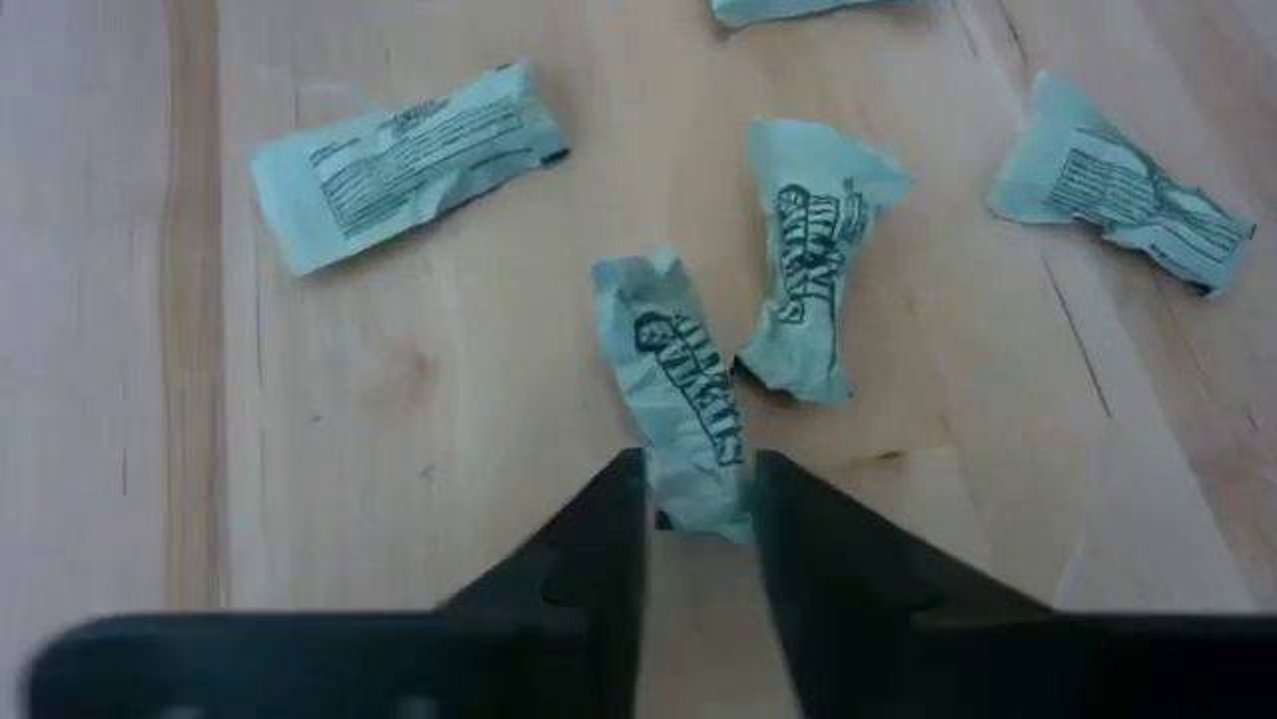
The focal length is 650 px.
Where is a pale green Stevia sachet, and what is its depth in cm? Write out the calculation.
Location: (831, 180)
Edge pixels: (766, 386), (838, 134)
Size in pixels = √((838 − 766)² + (386 − 134)²) = 262 px
Physical size ≈ 5.2 cm
Depth = focal length × physical size / size in pixels = 650 × 5.2 / 262 = 12.9 cm
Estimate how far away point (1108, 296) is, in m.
0.14
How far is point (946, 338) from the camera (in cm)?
12.9
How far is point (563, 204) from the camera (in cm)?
13.3
